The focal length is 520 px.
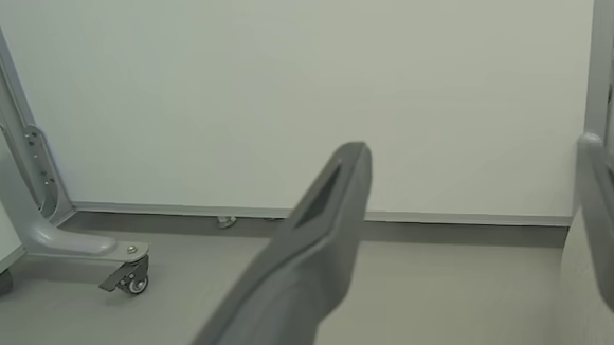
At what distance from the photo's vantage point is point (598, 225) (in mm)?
84

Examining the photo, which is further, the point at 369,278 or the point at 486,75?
the point at 369,278

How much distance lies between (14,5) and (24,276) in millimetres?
473

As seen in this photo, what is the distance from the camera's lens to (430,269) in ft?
2.894

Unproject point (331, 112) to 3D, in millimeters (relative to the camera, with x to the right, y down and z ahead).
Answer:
(40, -95, 857)

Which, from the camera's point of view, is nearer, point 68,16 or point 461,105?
point 461,105

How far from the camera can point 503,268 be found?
0.841 m

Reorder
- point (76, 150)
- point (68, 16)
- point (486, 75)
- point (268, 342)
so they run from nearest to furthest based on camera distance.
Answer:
point (268, 342), point (486, 75), point (68, 16), point (76, 150)

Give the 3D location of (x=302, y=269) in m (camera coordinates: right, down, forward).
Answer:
(0.000, 0.015, 0.085)

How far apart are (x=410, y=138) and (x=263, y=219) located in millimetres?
394

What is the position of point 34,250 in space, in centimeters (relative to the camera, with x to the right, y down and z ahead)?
(-43.0, 12.2, 100.6)

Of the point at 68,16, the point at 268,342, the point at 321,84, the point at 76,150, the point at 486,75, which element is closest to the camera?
the point at 268,342

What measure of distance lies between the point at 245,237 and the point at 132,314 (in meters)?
0.220

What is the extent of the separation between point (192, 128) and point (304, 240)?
0.898m

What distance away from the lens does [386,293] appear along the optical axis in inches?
33.75

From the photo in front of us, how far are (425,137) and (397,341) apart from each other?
1.008 ft

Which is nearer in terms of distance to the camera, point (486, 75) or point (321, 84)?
point (486, 75)

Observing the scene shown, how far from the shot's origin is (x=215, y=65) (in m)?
0.885

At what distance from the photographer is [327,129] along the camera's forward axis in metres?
0.875

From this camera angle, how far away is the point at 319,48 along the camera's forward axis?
80.9 centimetres

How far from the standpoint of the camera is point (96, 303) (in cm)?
98.7

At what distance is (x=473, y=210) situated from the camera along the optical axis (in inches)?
33.69

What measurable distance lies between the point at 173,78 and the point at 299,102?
21.1cm
